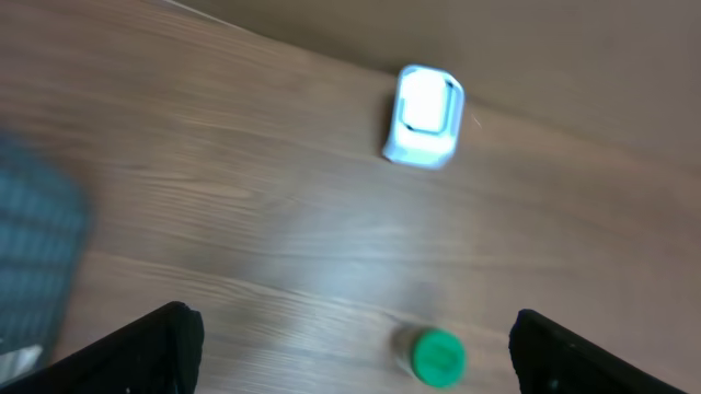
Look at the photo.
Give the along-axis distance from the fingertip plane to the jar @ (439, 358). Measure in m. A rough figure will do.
0.22 metres

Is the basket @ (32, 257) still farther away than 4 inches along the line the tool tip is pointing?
Yep

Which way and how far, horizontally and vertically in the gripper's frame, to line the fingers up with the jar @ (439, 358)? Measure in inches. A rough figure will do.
4 inches to the right; 11 inches down

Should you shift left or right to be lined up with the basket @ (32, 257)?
Left

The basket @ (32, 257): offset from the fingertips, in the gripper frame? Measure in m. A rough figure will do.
0.30 metres to the left; 0.12 metres down; 0.20 metres forward

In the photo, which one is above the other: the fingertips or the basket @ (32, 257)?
The basket @ (32, 257)

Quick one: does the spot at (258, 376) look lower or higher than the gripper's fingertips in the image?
Lower

